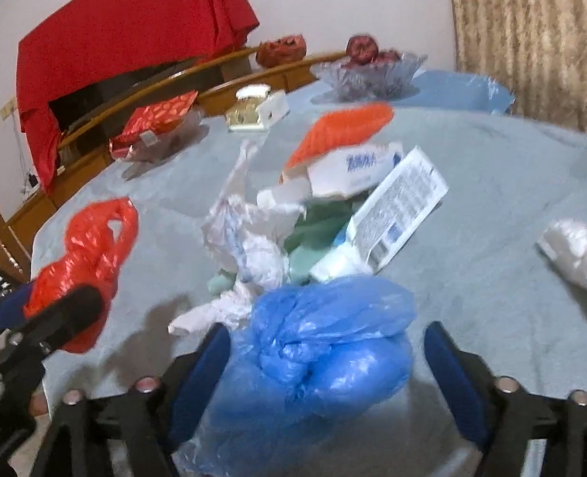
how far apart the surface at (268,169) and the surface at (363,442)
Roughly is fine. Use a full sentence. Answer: A string stretched from the surface at (268,169) to the surface at (363,442) would measure 33 cm.
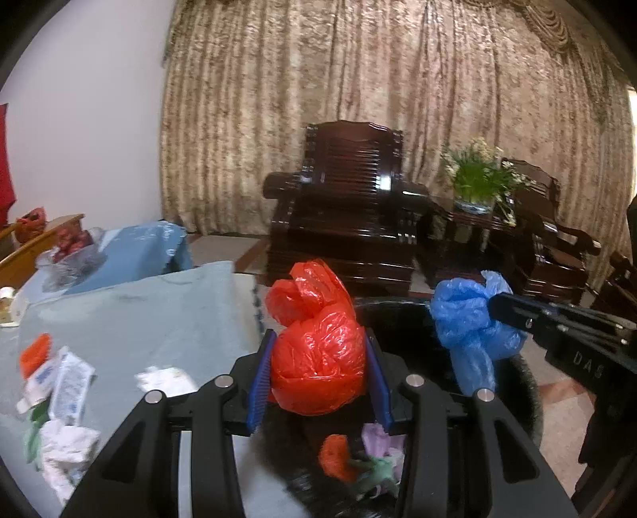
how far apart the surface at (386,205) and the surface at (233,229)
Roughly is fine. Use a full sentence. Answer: A string stretched from the surface at (386,205) to the surface at (233,229) would measure 137 cm.
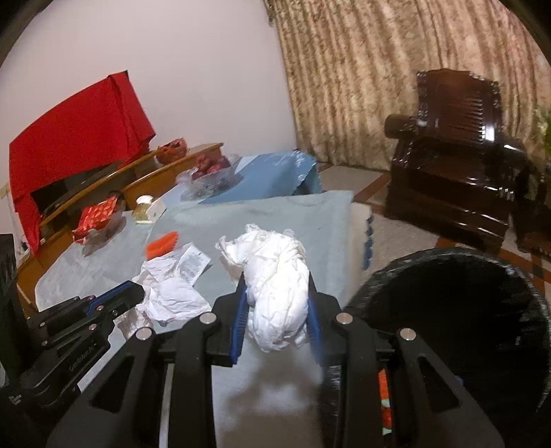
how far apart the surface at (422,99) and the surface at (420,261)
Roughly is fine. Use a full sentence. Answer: A string stretched from the surface at (422,99) to the surface at (420,261) would measure 154 cm.
